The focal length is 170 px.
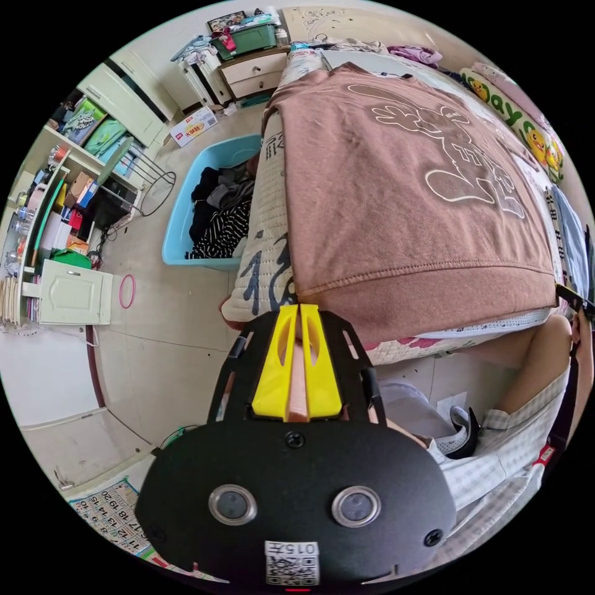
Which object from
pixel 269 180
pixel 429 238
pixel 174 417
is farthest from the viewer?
pixel 174 417

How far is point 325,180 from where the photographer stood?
0.170 metres

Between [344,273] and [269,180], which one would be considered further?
[269,180]

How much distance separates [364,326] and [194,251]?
66.5cm

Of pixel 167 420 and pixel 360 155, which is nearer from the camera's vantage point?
pixel 360 155

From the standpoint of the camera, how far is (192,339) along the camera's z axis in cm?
75.4

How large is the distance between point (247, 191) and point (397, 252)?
1.999 ft

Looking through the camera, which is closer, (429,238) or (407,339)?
(429,238)

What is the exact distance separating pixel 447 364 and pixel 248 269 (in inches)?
34.41

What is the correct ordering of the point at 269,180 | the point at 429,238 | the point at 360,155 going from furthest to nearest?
the point at 269,180 → the point at 360,155 → the point at 429,238

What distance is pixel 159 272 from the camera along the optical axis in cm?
82.9

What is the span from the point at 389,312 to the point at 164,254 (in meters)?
0.641

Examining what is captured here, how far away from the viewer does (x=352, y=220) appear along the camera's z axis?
0.155m

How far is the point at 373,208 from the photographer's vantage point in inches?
6.04

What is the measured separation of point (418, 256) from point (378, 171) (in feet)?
0.385

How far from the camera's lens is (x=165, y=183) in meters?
0.937

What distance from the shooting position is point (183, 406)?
2.367 feet

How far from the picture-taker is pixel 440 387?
571mm

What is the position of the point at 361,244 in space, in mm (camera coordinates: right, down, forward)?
(57, -54, 148)

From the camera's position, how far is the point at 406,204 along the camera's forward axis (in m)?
0.144

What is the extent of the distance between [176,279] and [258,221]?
855 millimetres

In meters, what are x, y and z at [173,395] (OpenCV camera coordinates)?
(-0.699, 0.512, 0.734)

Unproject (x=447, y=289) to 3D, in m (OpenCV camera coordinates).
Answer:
(0.139, -0.013, 0.127)
